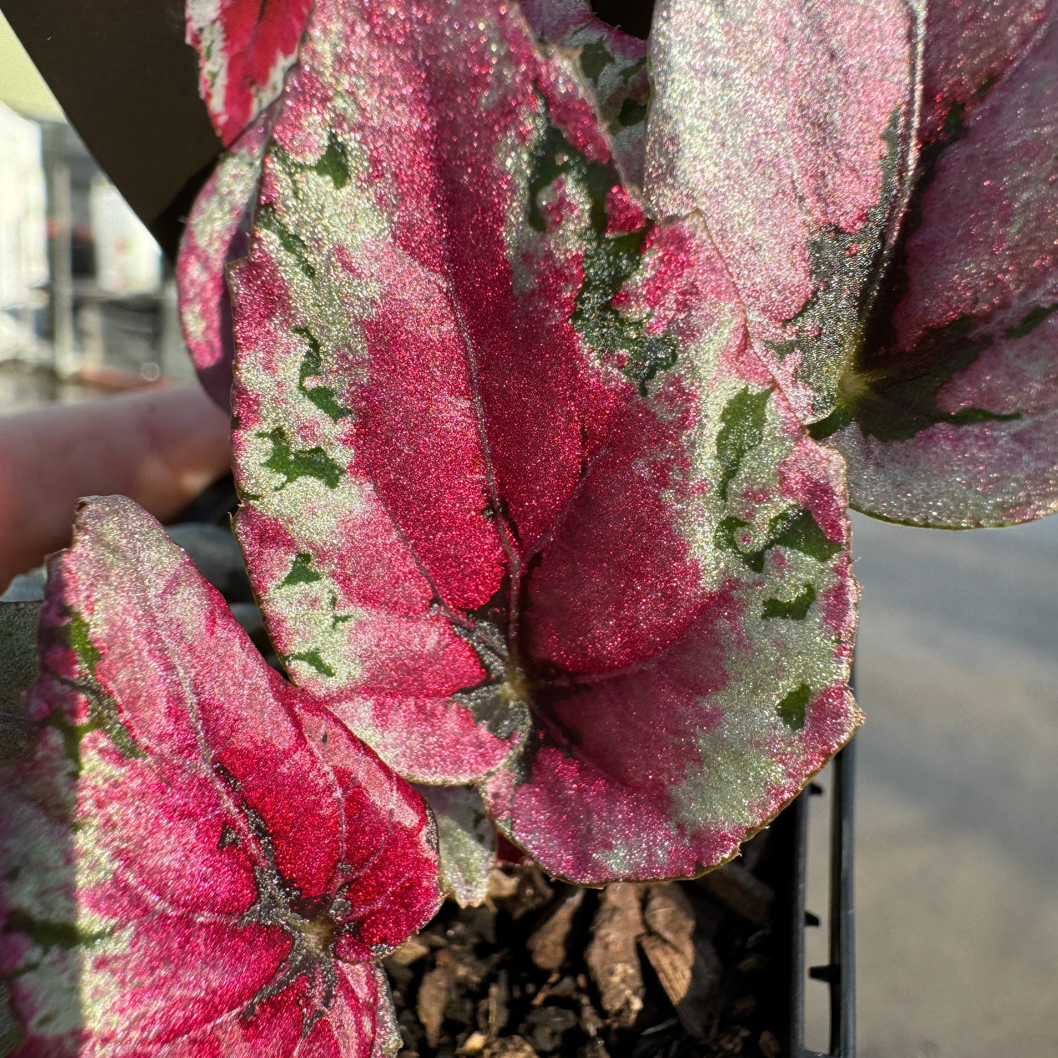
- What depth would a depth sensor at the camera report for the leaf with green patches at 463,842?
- 188 millimetres
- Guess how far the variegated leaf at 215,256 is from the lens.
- 206 millimetres
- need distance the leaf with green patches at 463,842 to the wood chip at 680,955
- 48 millimetres
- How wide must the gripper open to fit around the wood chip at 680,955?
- 10 millimetres
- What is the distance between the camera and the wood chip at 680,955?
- 217 millimetres
